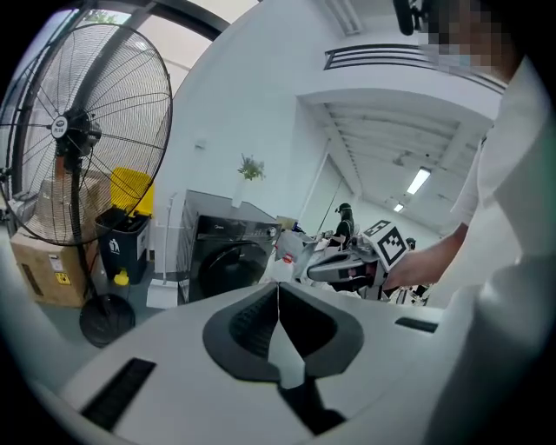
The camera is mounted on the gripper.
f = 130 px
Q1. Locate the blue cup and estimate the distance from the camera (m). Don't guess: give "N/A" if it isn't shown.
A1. N/A

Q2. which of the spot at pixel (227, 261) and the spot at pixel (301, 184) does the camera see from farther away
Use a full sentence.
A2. Between the spot at pixel (227, 261) and the spot at pixel (301, 184), the greater distance from the camera belongs to the spot at pixel (301, 184).

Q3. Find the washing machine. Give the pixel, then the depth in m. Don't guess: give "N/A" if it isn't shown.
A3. (230, 257), 0.74 m

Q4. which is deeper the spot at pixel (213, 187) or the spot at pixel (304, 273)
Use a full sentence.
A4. Measured from the camera, the farther of the spot at pixel (213, 187) and the spot at pixel (304, 273) is the spot at pixel (304, 273).

